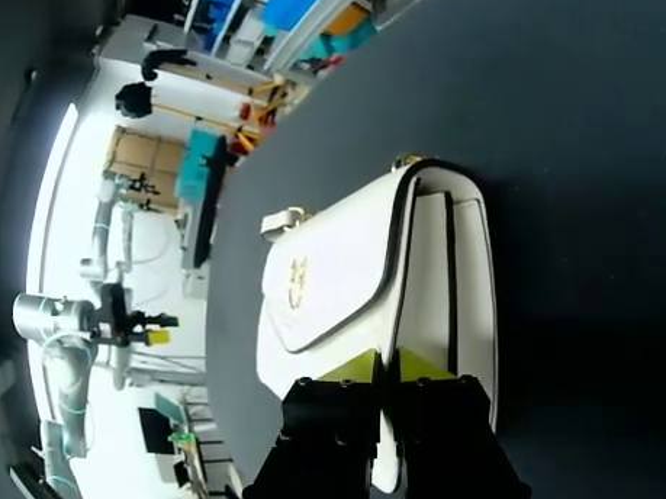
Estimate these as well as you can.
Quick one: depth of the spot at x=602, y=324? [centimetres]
Looks like 9.1cm.
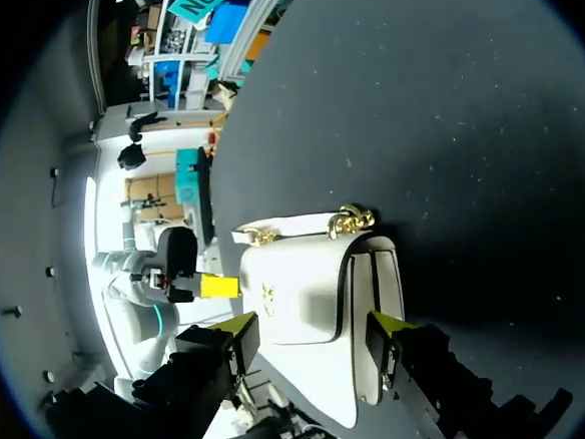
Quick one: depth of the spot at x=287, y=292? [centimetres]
Looks like 14.2cm.
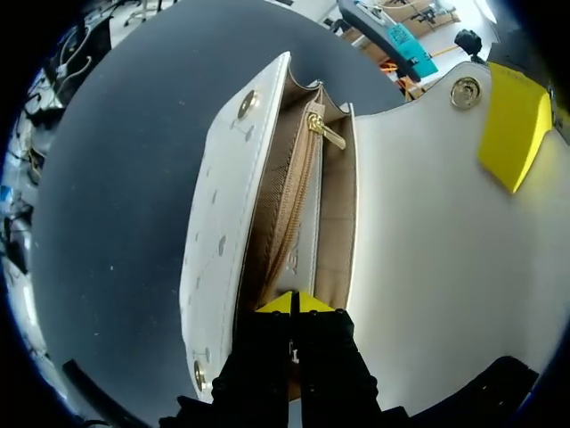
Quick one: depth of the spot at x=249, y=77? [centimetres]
Looks like 19.0cm.
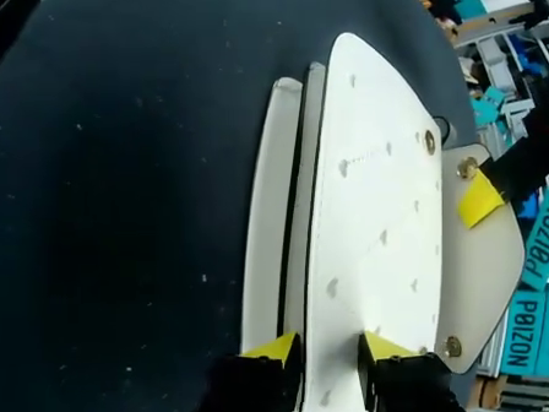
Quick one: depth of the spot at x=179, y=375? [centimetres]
Looks like 10.3cm.
